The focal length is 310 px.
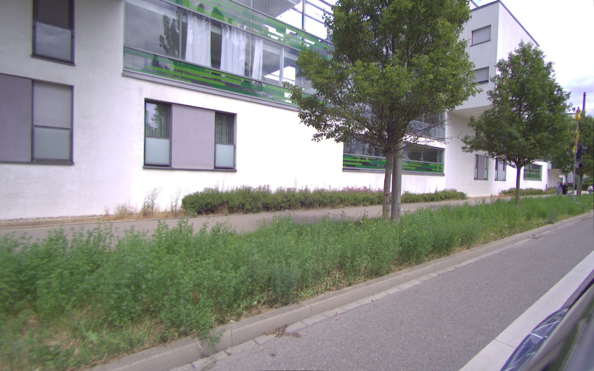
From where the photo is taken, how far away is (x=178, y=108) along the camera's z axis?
36.8ft

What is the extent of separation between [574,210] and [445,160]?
10.7 metres

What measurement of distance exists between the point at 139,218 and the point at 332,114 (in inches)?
256

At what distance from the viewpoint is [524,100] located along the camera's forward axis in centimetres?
1417

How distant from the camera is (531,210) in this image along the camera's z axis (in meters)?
11.7

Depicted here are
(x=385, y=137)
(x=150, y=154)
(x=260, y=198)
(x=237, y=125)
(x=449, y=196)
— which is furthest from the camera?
(x=449, y=196)

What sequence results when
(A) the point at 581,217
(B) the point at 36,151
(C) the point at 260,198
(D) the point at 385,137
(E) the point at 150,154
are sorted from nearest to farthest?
(D) the point at 385,137 → (B) the point at 36,151 → (E) the point at 150,154 → (C) the point at 260,198 → (A) the point at 581,217

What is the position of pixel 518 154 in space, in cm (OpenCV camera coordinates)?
(1058, -123, 1443)

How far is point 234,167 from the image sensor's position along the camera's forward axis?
12828 millimetres

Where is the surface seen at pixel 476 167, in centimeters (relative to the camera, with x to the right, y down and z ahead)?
(1695, -134, 2840)

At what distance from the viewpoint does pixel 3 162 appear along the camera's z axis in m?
8.26

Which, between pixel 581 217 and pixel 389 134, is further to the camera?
pixel 581 217

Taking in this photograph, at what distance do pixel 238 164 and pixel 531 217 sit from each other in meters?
11.6

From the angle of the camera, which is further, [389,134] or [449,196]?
[449,196]

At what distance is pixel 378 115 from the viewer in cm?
692

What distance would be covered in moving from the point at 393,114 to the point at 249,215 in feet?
19.6

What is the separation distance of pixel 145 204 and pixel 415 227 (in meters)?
8.11

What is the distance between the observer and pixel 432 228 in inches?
245

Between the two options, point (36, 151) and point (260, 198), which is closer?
point (36, 151)

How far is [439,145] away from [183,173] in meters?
19.8

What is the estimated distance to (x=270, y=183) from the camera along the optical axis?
1383cm

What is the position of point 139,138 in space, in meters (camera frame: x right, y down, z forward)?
(-5.19, -1.41, 10.37)

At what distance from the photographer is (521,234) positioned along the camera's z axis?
859 cm
